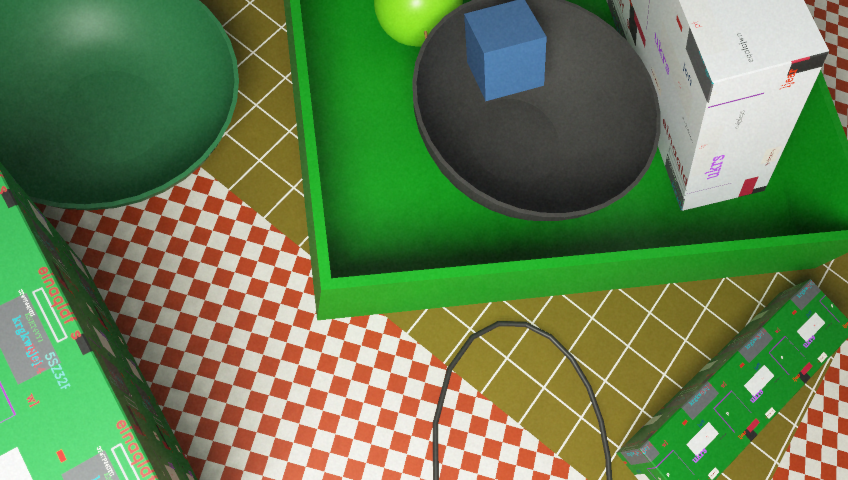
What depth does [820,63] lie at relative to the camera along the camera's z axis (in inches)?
15.93

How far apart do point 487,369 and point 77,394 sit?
0.286 m

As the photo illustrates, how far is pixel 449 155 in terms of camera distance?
1.816 ft

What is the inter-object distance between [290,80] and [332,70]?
0.111ft

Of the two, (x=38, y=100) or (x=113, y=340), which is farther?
(x=38, y=100)

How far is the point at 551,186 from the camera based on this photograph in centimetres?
56.8

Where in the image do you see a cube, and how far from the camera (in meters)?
[505, 49], 0.514 meters

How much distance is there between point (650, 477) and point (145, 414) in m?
0.323

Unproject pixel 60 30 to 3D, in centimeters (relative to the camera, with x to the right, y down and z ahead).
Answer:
(-26.4, -15.2, 53.3)

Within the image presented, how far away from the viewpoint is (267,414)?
48.4 centimetres

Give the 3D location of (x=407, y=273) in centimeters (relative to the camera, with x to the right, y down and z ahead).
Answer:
(-1.0, 2.1, 45.4)

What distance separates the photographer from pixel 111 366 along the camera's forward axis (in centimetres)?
34.8

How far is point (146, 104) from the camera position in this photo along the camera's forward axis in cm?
54.1

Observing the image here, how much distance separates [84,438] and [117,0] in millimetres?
358

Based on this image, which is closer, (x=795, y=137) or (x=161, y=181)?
(x=161, y=181)

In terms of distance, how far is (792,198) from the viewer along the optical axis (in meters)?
0.602

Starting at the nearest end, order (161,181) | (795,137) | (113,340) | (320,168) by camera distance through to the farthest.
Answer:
(113,340) → (161,181) → (320,168) → (795,137)

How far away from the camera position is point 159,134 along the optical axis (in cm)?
53.5
